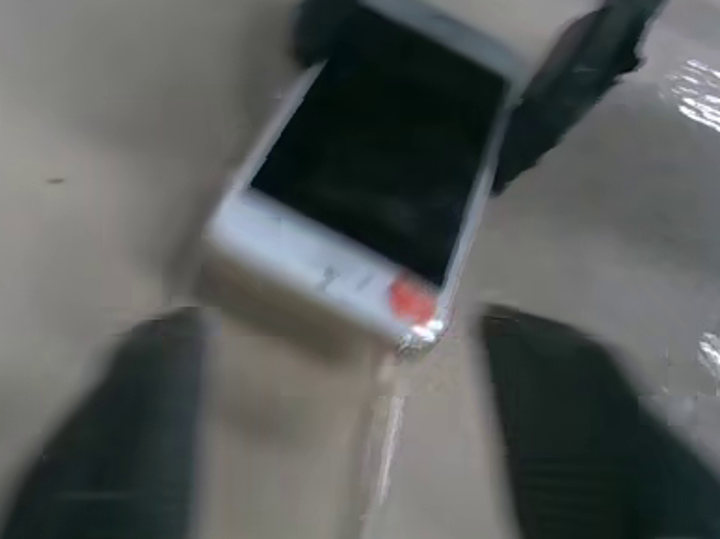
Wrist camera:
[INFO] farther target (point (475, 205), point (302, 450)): point (475, 205)
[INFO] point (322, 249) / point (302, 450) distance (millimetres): 46
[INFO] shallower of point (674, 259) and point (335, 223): point (335, 223)
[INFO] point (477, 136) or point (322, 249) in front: point (322, 249)
